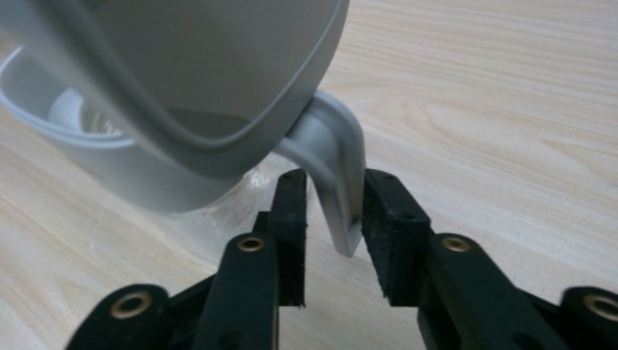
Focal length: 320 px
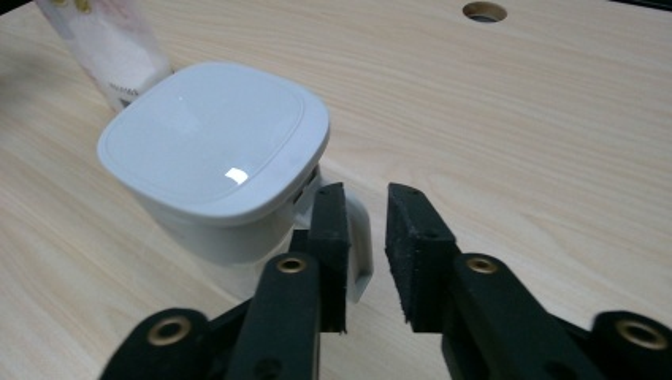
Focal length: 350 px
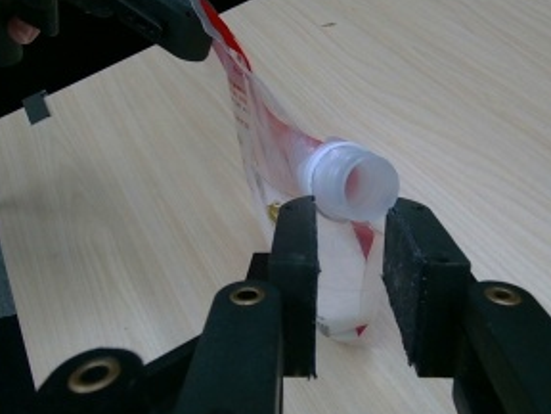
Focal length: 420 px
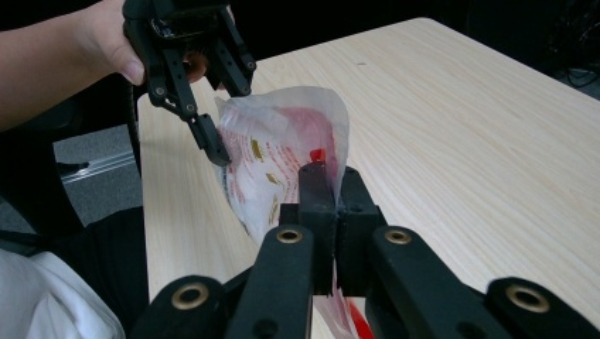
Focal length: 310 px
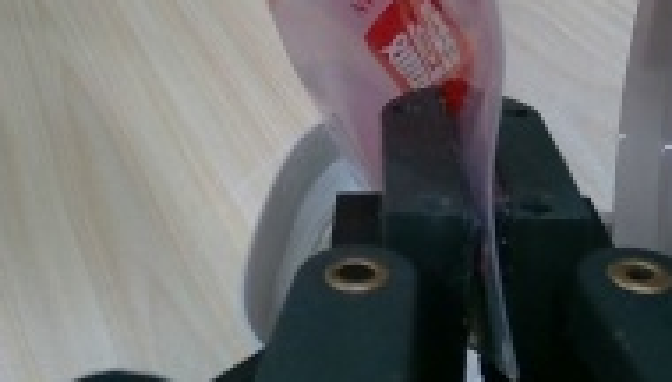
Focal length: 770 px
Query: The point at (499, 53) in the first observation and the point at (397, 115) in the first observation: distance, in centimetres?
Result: Estimated: 9.4 cm.
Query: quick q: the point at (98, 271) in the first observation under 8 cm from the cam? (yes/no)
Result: No.
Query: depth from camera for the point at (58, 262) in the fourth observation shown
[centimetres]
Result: That's 35.4 cm.
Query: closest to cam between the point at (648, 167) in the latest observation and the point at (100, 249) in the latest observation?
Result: Going with the point at (648, 167) in the latest observation.
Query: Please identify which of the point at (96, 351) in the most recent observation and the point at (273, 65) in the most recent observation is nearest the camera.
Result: The point at (96, 351) in the most recent observation.
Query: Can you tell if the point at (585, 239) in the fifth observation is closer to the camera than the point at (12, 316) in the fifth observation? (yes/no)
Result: Yes.
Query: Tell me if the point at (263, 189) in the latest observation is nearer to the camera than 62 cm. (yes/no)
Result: Yes.
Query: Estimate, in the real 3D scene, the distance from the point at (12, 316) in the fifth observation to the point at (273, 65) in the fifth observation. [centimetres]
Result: My estimate is 15.3 cm.
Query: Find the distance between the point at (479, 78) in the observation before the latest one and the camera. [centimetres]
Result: Around 47.0 cm.
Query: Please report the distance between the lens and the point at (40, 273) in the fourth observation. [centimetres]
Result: It's roughly 32.6 cm from the lens.
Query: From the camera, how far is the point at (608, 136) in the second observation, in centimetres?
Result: Somewhere near 27.4 cm.
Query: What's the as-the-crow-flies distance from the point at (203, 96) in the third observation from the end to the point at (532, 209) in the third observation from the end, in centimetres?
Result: Estimated: 31.4 cm.
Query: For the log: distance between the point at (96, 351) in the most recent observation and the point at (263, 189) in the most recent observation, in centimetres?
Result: 8.8 cm
